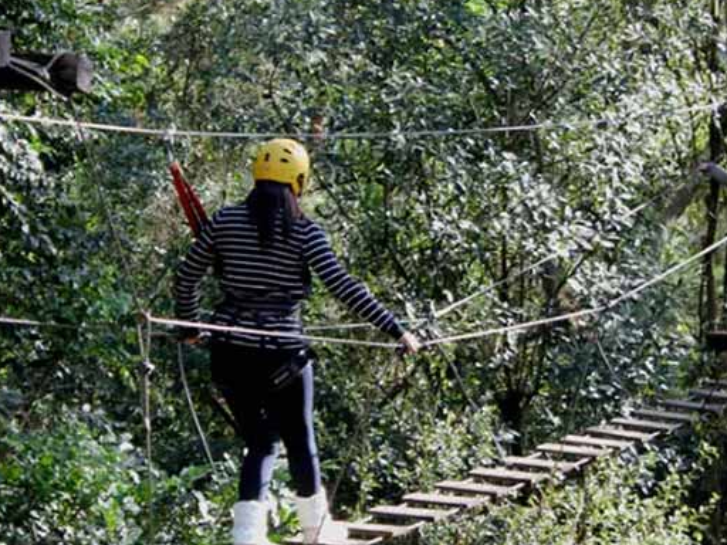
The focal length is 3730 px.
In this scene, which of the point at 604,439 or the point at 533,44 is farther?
the point at 533,44

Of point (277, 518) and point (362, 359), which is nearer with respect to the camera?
point (277, 518)

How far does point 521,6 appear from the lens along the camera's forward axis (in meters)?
20.6

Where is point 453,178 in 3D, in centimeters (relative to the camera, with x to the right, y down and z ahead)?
(45, -48, 1881)

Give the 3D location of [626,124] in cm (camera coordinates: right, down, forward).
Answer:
(139, -78, 1971)

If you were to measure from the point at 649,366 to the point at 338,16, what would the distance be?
8.12 feet

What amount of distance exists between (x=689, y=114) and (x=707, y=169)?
5.73 metres

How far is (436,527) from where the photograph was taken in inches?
640

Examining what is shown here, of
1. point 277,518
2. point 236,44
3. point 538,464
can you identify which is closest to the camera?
point 538,464

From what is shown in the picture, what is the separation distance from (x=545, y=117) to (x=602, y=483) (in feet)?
9.36

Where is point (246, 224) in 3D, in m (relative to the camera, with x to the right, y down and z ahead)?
(-0.36, -0.14, 11.33)

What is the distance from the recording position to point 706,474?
23.6 meters

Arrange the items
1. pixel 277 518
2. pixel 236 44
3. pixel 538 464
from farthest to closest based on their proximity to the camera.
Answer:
pixel 236 44 > pixel 277 518 > pixel 538 464

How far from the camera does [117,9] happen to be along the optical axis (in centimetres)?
2322

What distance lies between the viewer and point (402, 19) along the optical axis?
64.0 feet

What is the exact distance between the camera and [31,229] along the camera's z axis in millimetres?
17166

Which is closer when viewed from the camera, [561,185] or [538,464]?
[538,464]

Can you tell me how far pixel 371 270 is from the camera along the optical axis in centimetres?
1952

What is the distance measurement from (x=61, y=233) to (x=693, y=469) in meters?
5.85

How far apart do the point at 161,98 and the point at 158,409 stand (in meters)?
1.75

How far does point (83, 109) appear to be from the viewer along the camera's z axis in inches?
721

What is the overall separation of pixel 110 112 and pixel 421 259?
6.17 feet

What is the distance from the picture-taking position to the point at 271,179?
11.3 m
